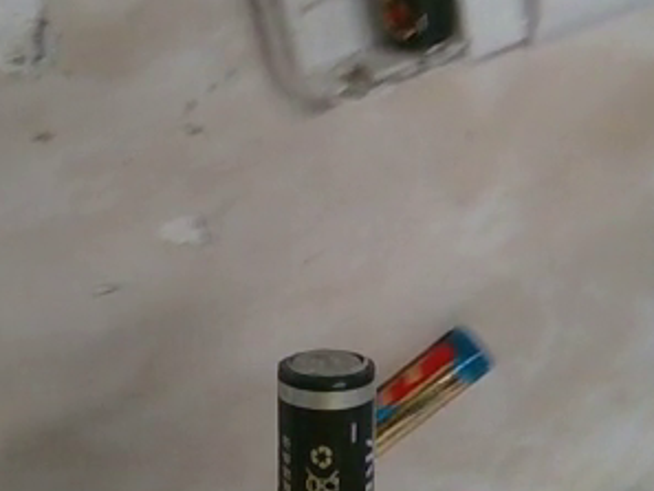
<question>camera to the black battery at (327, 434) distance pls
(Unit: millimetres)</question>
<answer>87 mm</answer>
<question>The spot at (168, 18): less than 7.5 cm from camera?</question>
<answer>no</answer>
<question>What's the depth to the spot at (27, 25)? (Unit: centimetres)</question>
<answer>11.4 cm</answer>
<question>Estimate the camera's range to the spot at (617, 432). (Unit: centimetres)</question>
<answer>21.8 cm</answer>
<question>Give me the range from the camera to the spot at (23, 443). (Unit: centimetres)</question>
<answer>14.9 cm</answer>
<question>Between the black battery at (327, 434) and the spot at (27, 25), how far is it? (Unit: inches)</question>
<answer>2.7 in</answer>
